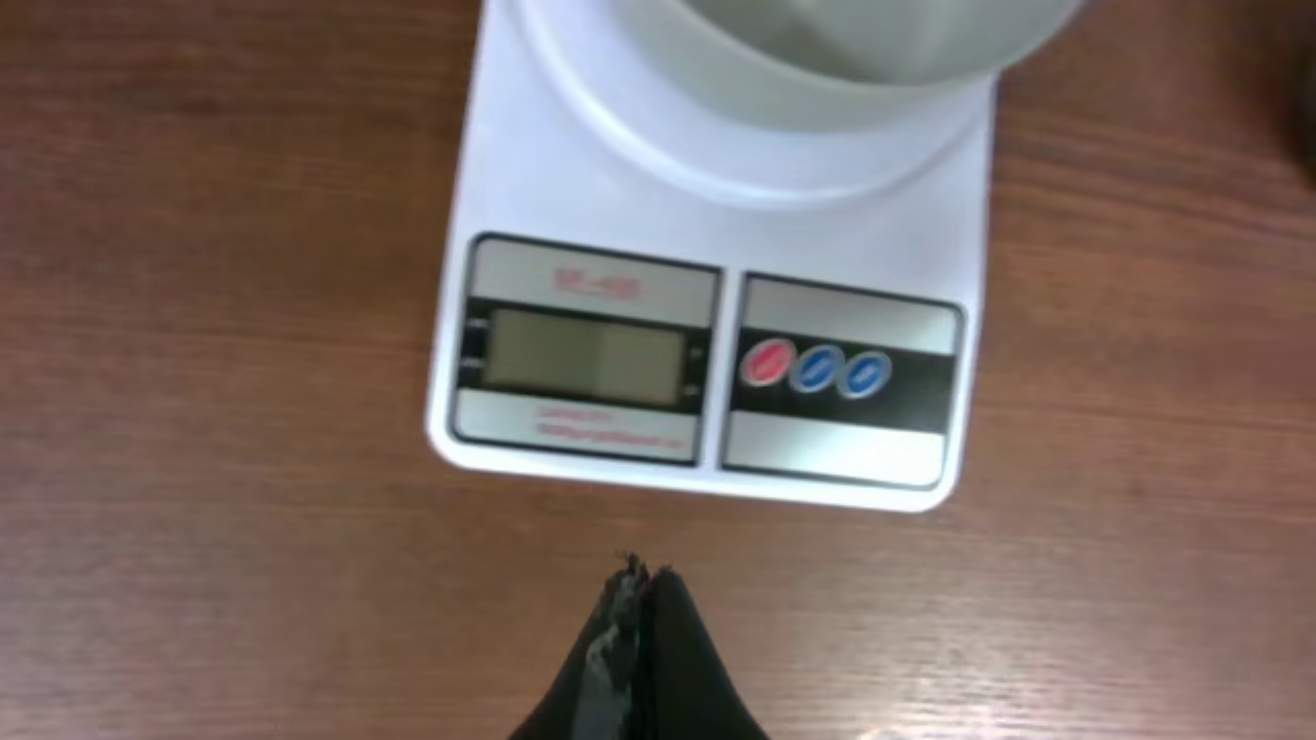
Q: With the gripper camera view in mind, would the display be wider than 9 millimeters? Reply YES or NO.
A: YES
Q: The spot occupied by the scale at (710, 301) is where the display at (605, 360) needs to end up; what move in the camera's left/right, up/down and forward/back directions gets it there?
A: 29 millimeters right / 17 millimeters up / 4 millimeters forward
